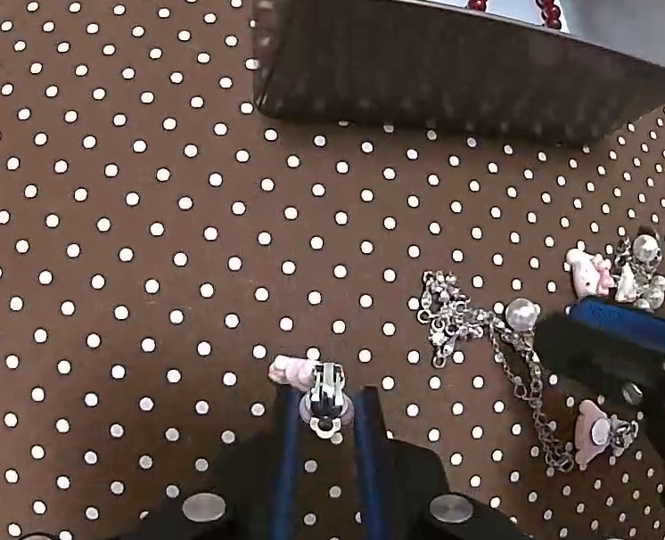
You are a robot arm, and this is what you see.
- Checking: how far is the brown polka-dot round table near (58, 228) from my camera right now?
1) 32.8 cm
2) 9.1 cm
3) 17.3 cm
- 3
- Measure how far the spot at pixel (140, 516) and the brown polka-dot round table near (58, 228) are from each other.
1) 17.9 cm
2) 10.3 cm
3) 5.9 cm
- 2
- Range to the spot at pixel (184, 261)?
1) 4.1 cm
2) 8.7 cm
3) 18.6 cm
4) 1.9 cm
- 3
